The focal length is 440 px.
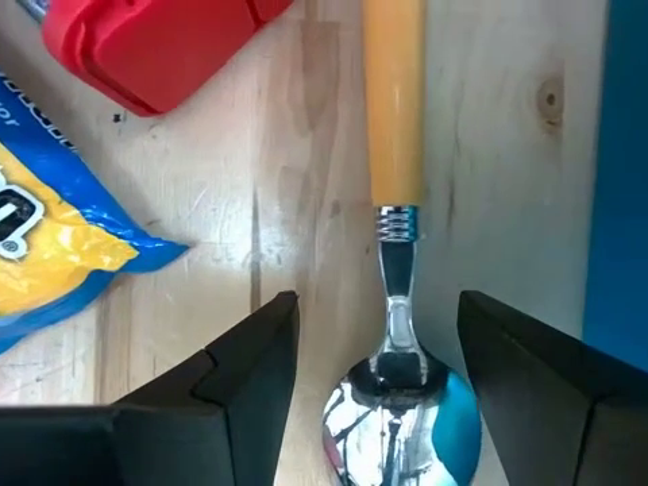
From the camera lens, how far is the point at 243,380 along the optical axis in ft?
0.214

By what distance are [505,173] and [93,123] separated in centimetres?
10.6

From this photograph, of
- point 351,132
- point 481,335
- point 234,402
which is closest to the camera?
point 234,402

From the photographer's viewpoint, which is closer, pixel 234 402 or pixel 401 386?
pixel 234 402

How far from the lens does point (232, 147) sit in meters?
0.113

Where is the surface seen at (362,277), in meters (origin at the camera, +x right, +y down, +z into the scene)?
(0.010, 0.009, 0.113)

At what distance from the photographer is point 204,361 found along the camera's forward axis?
0.071 m

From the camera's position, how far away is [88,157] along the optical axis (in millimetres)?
115

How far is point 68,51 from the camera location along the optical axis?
0.076 m

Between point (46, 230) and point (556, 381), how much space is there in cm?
9.6

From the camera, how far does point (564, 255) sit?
11.0cm

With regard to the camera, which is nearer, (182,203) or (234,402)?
(234,402)

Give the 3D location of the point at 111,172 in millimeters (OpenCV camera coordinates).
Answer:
(-54, -18, 115)

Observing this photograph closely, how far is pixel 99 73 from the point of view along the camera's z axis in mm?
82

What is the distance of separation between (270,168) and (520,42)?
0.232 feet

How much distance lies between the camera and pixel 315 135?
0.112 metres

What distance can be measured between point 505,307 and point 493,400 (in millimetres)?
19

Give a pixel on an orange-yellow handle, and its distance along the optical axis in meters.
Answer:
(396, 107), 0.096 meters
